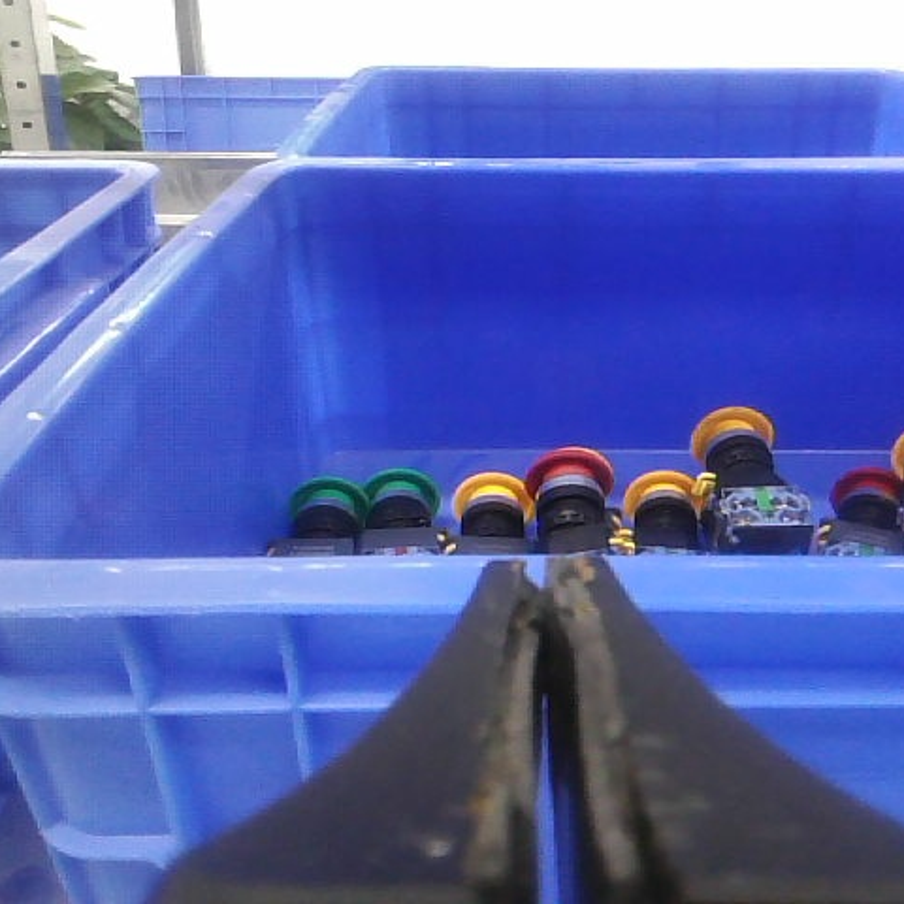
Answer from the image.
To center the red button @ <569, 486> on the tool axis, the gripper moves 0.018 metres right and 0.103 metres down.
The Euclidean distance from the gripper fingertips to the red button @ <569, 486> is 0.296 metres.
